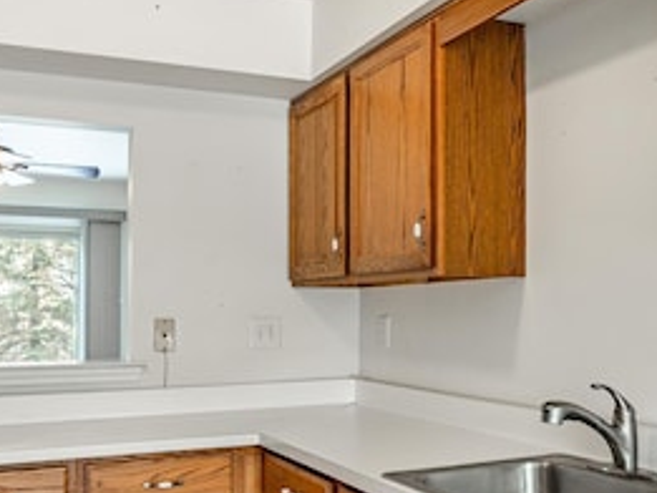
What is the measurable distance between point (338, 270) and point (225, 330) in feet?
1.89

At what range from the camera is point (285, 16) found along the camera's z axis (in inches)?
121

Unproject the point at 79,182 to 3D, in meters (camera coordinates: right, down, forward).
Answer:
(-1.04, -0.26, 3.96)

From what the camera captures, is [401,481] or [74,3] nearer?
[401,481]

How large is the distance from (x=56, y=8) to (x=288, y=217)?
1.04 m

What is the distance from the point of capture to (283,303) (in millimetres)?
3349

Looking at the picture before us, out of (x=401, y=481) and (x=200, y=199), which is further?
(x=200, y=199)

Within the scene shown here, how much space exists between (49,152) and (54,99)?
31.5 inches

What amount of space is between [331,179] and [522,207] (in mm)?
790

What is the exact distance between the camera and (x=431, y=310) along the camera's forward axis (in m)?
2.89

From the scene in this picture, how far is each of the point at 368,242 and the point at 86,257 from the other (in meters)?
1.89

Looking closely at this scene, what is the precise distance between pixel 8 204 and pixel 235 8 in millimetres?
2275

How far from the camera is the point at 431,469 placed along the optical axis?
1.94m

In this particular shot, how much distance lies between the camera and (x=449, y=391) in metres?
2.75

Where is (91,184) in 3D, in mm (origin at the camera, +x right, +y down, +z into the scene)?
(-955, -239, 3830)

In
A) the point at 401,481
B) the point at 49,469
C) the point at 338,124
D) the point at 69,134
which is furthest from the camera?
the point at 69,134

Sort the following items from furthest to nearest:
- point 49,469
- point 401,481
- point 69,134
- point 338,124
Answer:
point 69,134 → point 338,124 → point 49,469 → point 401,481

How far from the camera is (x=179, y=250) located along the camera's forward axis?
3.22 meters

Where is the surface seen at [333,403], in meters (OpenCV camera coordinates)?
(0.02, 0.60, 3.34)

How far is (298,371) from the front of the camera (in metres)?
3.34

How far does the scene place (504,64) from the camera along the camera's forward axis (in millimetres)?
2397

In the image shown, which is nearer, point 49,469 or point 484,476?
point 484,476

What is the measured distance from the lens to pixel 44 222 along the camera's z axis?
14.3 feet
